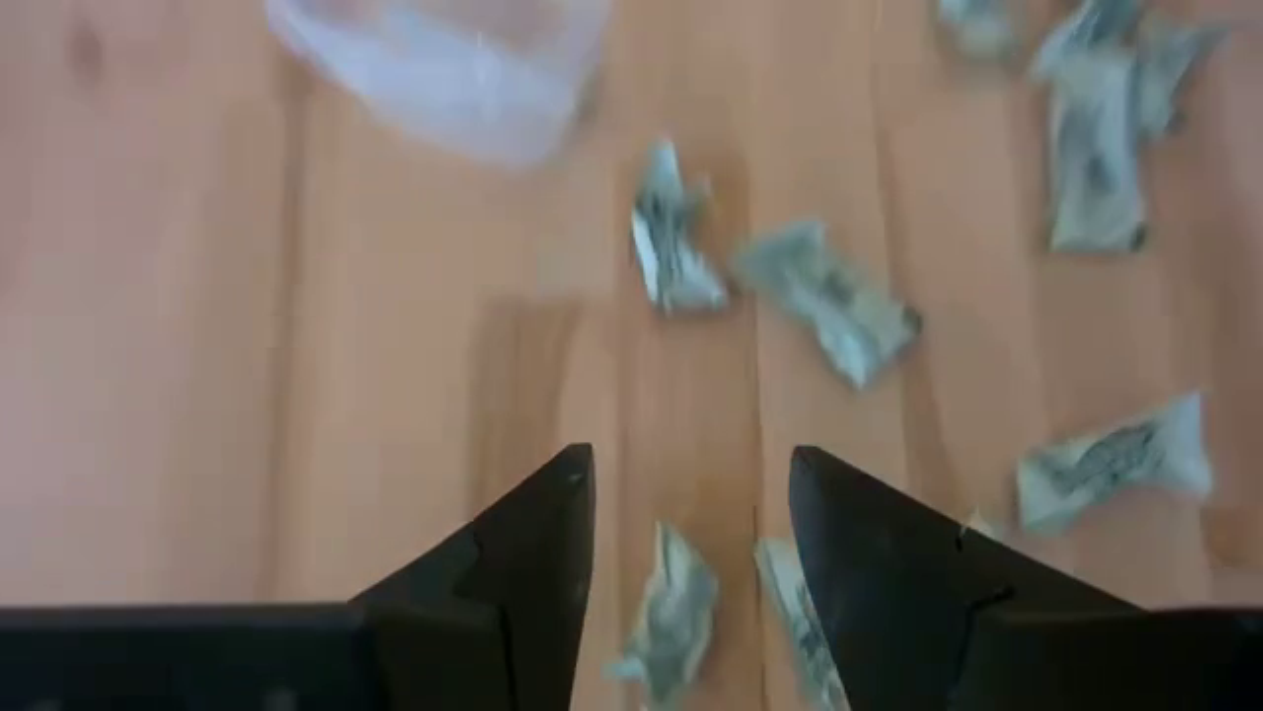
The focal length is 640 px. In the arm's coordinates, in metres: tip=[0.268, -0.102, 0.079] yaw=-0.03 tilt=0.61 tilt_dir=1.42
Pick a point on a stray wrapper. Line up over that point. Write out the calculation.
Stray wrapper: pixel (1147, 453)
Going straight down, the gripper lands at: (649, 495)
Gap right in the image: about 0.145 m
Gap up in the image: about 0.012 m
Image right, in the arm's axes = (cos(yaw), sin(yaw)) = (cos(-0.03), sin(-0.03)) = (1.000, -0.030)
Image up, in the arm's axes = (-sin(yaw), cos(yaw)) = (0.030, 1.000)
Move = gap right * image right + gap up * image up = 0.145 * (1.000, -0.030) + 0.012 * (0.030, 1.000) = (0.145, 0.008) m
Goal = tip + move = (0.268, -0.102) + (0.145, 0.008) = (0.413, -0.094) m
Distance to move = sqrt(0.145^2 + 0.008^2) = 0.145 m
Already lined up (within 0.02 m)? 0.145 >= 0.02, so no
